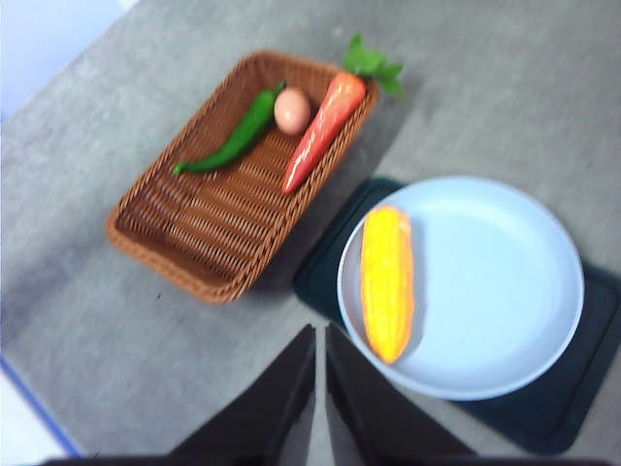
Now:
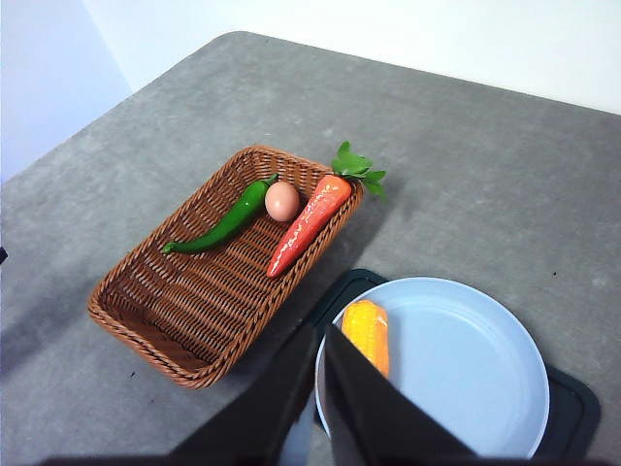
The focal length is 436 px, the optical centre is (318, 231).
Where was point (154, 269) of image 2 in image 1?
[167, 192]
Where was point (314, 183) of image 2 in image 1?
[325, 88]
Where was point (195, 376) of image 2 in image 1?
[219, 291]
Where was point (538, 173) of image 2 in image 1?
[572, 56]
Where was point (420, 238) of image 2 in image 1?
[442, 139]
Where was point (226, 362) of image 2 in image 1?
[248, 277]
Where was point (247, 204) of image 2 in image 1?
[256, 117]
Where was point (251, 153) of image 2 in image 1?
[255, 61]
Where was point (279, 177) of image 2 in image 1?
[287, 84]
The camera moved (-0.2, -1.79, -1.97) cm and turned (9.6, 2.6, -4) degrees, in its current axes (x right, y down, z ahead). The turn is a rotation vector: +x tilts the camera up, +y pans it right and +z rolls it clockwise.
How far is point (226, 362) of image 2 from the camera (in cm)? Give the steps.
In image 1: (248, 277)
Lens distortion: small
Without the rotation = (248, 277) rotated by (-9.6, -2.6, 4) degrees = (219, 348)
Parallax in y = 348 - 362 = -14 px
Pixels from centre = 348 - 231 = 117 px
Depth = (focal length * move down - pixels from centre * move ahead) / parallax = (436 * (-1.79) - 117 * (-1.97)) / (-14) = (-780.44 - (-230.49)) / (-14) = -549.95 / (-14) = 39.3 cm
